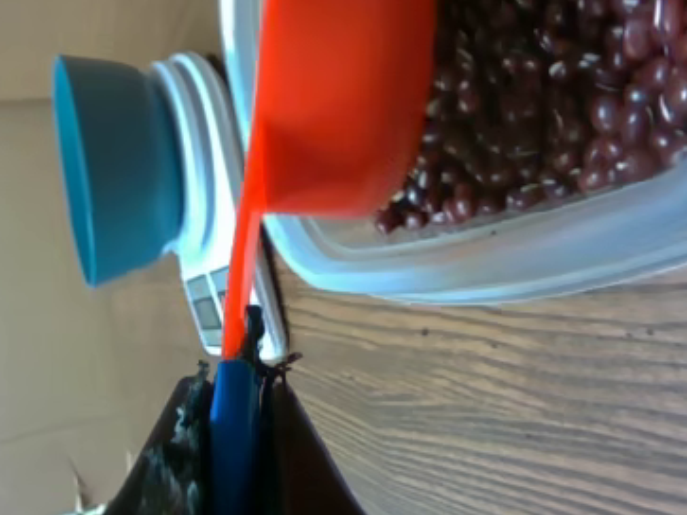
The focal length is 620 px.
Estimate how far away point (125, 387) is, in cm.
110.6
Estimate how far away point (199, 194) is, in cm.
39.5
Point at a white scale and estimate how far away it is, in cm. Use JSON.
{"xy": [211, 148], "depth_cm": 39.0}
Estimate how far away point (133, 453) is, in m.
1.139
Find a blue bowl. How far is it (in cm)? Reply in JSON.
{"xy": [118, 142], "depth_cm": 37.3}
